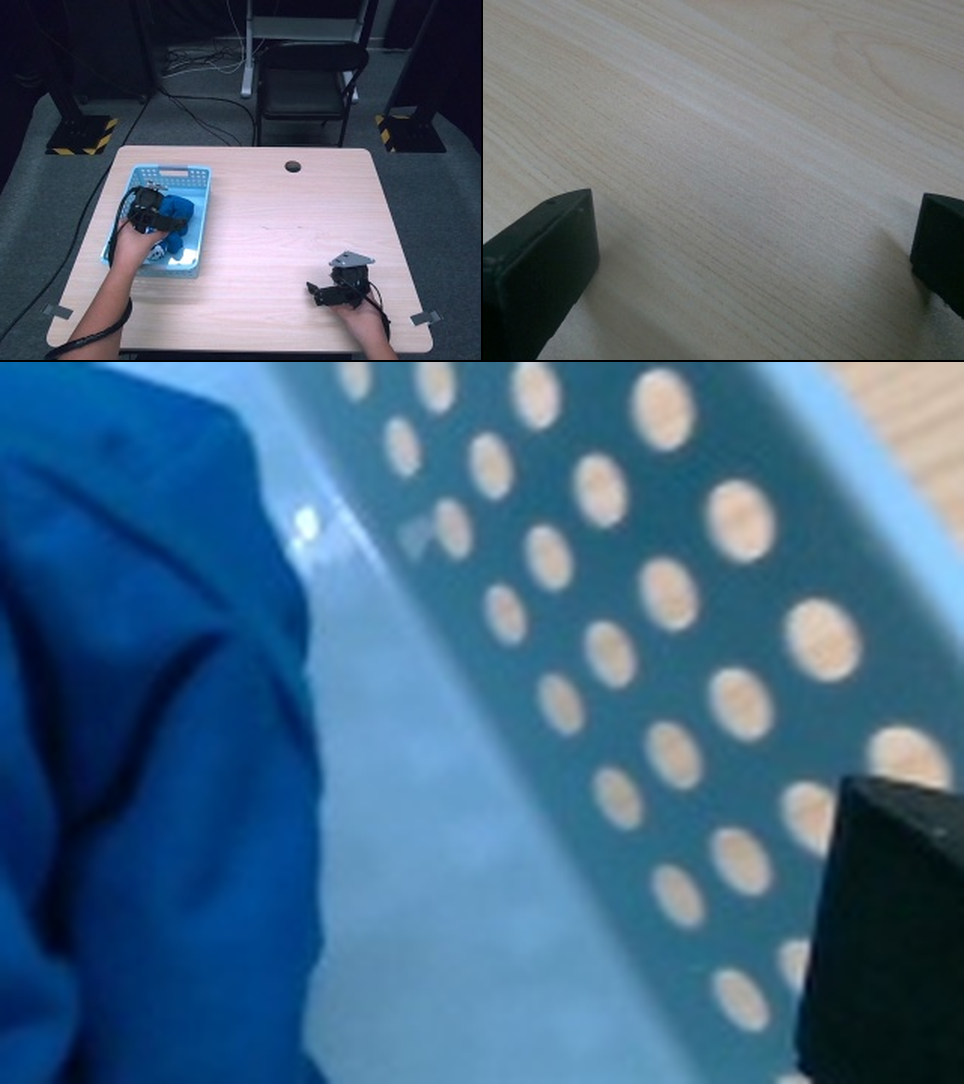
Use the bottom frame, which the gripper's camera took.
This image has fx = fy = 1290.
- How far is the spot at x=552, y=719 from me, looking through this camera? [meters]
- About 0.189 m
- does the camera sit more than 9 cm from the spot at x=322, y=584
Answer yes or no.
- Yes
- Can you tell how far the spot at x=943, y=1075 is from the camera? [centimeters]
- About 8.9 cm
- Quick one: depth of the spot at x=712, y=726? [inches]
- About 6.4 in
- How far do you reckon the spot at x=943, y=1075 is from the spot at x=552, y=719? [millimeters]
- About 104 mm
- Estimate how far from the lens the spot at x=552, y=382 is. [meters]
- About 0.163 m
